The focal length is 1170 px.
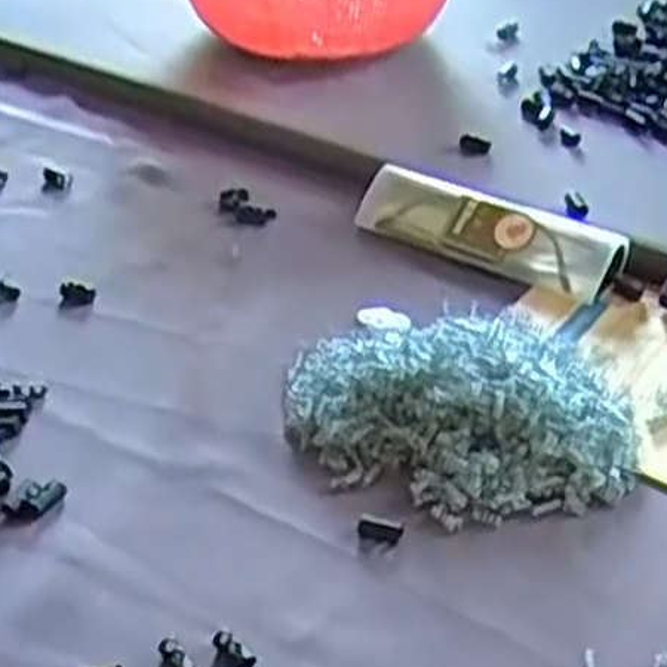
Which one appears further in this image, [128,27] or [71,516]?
[128,27]

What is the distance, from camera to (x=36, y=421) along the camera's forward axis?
55.7 centimetres

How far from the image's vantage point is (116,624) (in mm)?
454

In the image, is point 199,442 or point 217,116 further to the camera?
point 217,116

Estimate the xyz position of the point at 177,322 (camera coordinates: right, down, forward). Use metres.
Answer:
(-0.084, -0.006, 0.628)

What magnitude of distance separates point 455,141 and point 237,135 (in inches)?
5.90

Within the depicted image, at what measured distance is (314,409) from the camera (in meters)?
0.538

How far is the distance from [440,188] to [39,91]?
1.108 ft

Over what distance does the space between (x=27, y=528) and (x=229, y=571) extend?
0.093 meters

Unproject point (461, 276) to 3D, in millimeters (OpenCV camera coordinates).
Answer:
(72, -32, 658)

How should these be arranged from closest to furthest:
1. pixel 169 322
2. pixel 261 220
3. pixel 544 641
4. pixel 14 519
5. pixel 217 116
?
pixel 544 641 → pixel 14 519 → pixel 169 322 → pixel 261 220 → pixel 217 116

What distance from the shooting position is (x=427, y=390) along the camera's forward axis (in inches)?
20.79

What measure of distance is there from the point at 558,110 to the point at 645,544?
15.24 inches

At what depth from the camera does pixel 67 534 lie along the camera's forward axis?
0.500 metres

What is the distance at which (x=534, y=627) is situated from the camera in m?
0.456

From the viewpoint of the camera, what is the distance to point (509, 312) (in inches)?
24.51

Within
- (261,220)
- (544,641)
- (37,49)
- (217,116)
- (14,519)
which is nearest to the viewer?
(544,641)

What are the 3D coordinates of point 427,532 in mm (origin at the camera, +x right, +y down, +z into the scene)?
(40, 85, 494)

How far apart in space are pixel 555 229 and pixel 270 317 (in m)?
0.168

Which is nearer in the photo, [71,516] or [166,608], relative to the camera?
[166,608]

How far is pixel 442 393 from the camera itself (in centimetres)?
52.5

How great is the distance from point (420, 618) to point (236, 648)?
7.4cm

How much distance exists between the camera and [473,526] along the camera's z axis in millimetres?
499
